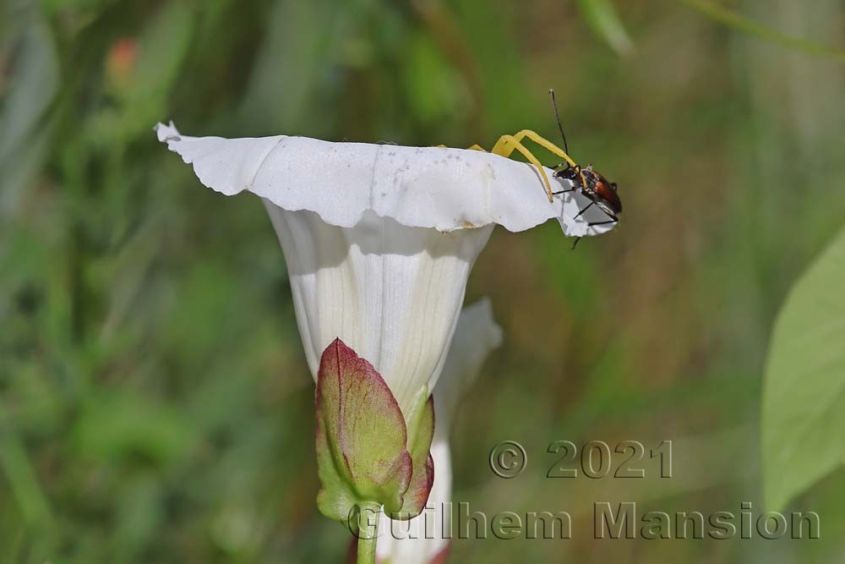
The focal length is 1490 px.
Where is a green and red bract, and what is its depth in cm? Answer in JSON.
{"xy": [368, 440], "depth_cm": 15.9}
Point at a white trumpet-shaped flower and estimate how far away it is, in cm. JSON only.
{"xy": [379, 235], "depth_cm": 15.9}
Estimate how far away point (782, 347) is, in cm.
16.1
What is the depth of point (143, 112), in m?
0.224
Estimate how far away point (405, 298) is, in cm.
16.1
